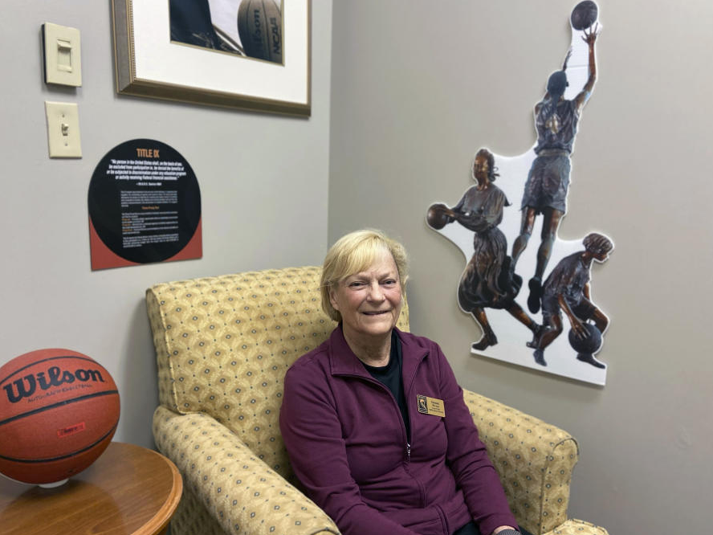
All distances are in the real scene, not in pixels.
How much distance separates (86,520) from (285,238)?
122cm

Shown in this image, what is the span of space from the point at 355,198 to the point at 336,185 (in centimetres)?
12

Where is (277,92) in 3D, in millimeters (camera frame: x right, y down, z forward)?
(-292, -643, 1859)

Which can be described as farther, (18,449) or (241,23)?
(241,23)

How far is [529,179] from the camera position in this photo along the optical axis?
5.38ft

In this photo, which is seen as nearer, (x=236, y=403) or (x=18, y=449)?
(x=18, y=449)

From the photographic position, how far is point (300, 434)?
126cm

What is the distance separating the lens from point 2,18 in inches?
48.9

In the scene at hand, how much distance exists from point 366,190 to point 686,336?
1.20m

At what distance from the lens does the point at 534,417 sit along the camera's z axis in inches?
63.8

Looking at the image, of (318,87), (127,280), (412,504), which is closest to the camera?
(412,504)

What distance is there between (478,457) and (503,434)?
12cm

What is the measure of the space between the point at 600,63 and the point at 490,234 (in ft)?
1.96

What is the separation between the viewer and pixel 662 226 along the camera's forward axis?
1436mm

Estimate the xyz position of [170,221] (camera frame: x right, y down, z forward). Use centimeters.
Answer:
(-60, -15, 162)

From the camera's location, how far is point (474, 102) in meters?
1.73

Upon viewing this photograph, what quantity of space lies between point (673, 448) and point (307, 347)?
3.68ft

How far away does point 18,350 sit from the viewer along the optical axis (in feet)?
4.40

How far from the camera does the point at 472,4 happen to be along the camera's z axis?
1707mm

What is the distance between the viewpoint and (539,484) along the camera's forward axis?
1.38 meters

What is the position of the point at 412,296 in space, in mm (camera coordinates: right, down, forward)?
(220, 116, 1993)

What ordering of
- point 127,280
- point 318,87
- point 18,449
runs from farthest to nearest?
point 318,87, point 127,280, point 18,449
